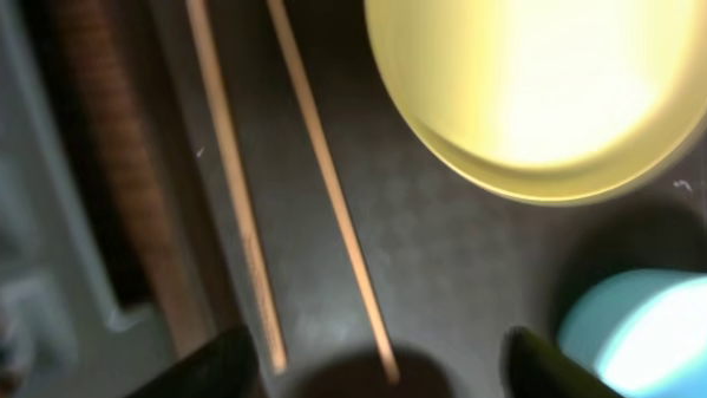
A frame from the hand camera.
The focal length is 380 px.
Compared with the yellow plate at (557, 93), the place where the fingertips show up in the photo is lower.
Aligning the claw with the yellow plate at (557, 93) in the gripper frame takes 92 millimetres right and 42 millimetres up.
